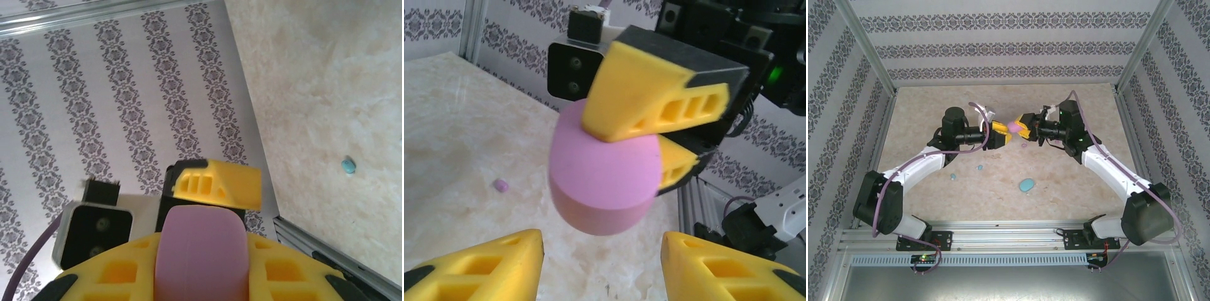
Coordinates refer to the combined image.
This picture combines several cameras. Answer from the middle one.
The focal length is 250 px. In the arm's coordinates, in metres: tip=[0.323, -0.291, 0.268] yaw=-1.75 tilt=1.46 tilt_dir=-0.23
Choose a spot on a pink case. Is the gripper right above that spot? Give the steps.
Pink case: pixel (602, 182)
Spot straight below the gripper: (602, 242)
Error right in the picture ≈ -0.012 m
Error up in the picture ≈ 0.003 m
Picture right, in the arm's axes = (cos(yaw), sin(yaw)) = (cos(-1.75), sin(-1.75)) = (-0.178, -0.984)
Picture up, in the arm's axes = (-sin(yaw), cos(yaw)) = (0.984, -0.178)
Move = error right × picture right + error up × picture up = -0.012 × (-0.178, -0.984) + 0.003 × (0.984, -0.178) = (0.005, 0.011) m
Target = tip + move = (0.323, -0.291) + (0.005, 0.011) = (0.328, -0.280) m
Distance to move = √(0.005² + 0.011²) = 0.012 m
Lined up (within 0.02 m)? 0.012 < 0.02, so yes
